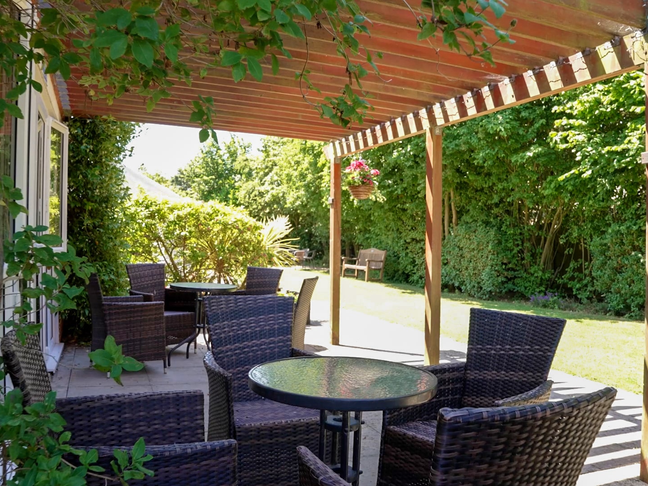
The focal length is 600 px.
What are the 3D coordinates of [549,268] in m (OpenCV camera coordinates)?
(4.29, 0.48, 11.52)

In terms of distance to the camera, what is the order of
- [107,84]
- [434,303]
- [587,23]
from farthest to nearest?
[434,303]
[587,23]
[107,84]

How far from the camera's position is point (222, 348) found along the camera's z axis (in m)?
3.07

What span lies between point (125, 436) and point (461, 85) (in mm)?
3627

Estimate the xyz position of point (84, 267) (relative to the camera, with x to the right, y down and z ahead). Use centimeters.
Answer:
(-67, 7, 167)

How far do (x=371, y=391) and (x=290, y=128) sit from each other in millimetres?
4732

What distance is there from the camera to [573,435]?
143 centimetres

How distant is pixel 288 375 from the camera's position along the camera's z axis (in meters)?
2.40

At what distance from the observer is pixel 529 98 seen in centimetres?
423

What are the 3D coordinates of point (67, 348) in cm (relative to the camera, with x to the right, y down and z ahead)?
(-260, 107, 609)

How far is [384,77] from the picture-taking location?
447 centimetres

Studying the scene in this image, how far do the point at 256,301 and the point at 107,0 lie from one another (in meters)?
1.70

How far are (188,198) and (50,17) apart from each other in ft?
23.5

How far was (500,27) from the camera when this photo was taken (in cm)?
344

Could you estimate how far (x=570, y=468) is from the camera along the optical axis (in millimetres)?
1481

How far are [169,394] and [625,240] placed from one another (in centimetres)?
887

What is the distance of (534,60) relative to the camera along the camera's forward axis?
3975 mm

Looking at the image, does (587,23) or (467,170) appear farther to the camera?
(467,170)

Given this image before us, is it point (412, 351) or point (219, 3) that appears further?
point (412, 351)

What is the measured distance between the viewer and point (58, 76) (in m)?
4.82

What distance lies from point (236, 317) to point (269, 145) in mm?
24846

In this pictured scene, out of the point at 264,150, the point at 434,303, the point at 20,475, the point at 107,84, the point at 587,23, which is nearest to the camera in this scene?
the point at 20,475
